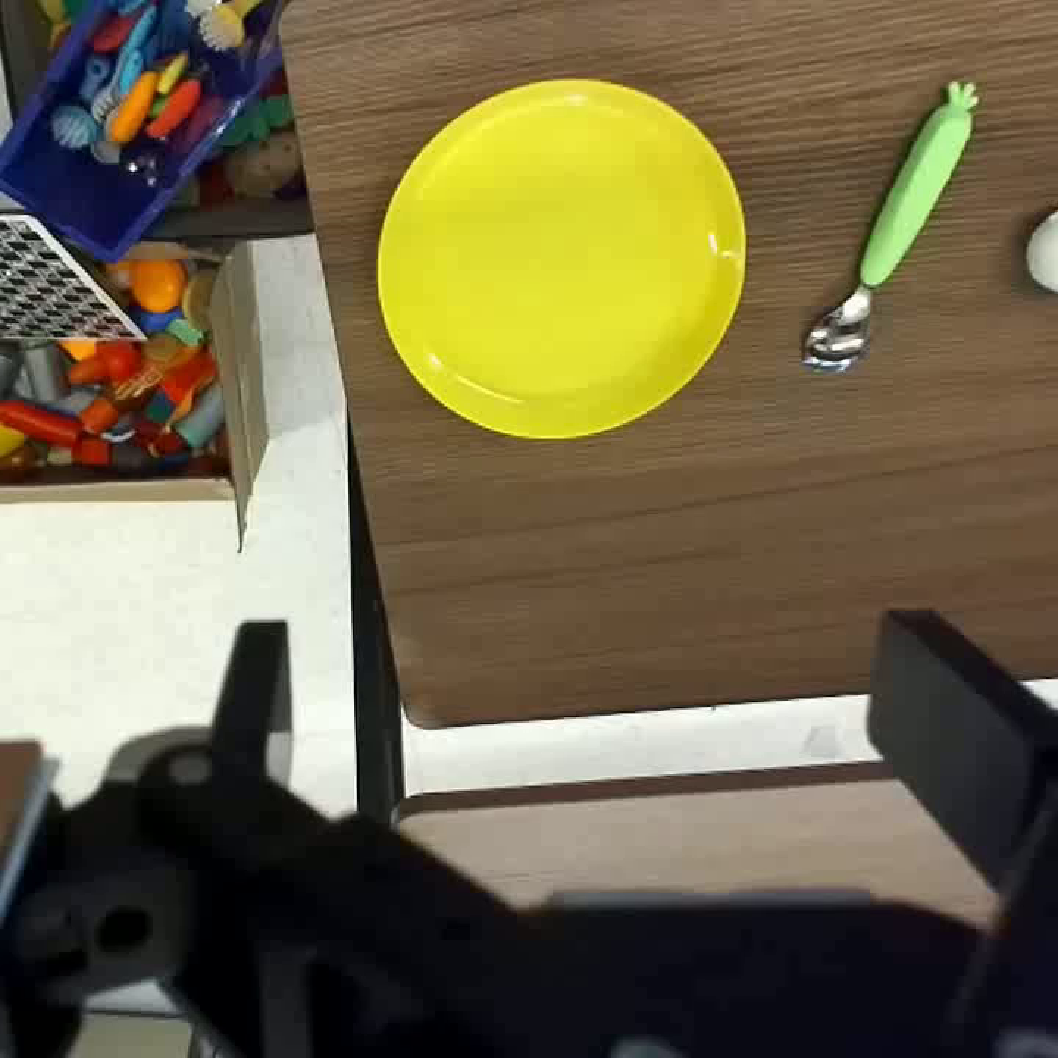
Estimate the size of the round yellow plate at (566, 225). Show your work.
Real span ≈ 18.7 cm
Edge pixels: (378, 259), (744, 259)
Span in pixels = 744 - 378 = 366 px
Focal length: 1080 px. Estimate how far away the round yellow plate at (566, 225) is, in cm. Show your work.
Depth = focal length * real span / span in pixels = 1080 * 18.7 / 366 = 55.2 cm
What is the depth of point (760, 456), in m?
0.608
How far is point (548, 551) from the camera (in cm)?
64.8
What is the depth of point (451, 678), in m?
0.702
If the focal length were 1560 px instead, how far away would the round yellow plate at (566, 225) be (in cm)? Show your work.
Depth = focal length * real span / span in pixels = 1560 * 18.7 / 366 = 79.7 cm
